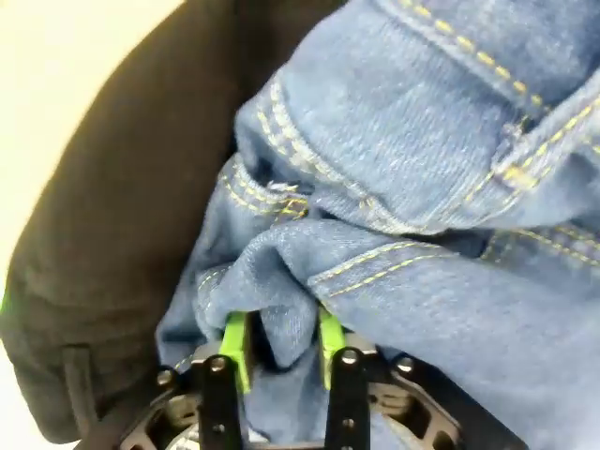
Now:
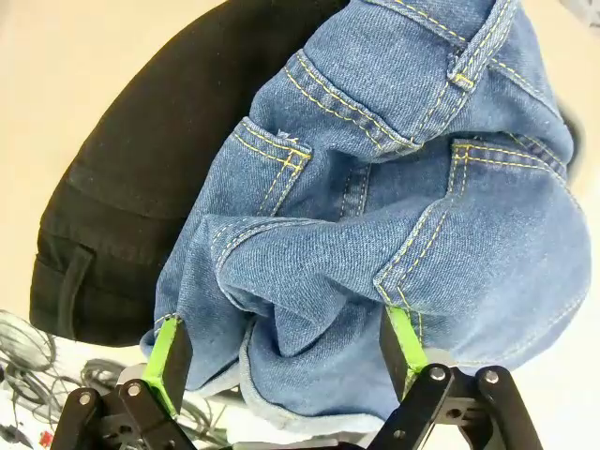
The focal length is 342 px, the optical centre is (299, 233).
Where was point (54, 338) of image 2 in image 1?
hidden
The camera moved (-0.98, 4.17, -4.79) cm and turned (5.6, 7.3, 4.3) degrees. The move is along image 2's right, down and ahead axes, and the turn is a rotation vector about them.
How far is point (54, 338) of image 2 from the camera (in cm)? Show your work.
Match in image 1: hidden, so can't triangulate
Depth by eye ≈ 60.0 cm
